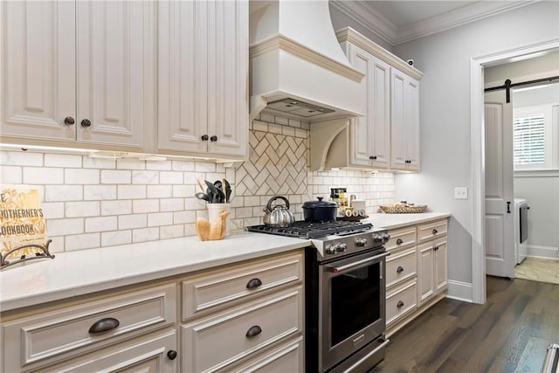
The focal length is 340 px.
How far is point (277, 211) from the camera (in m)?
2.305
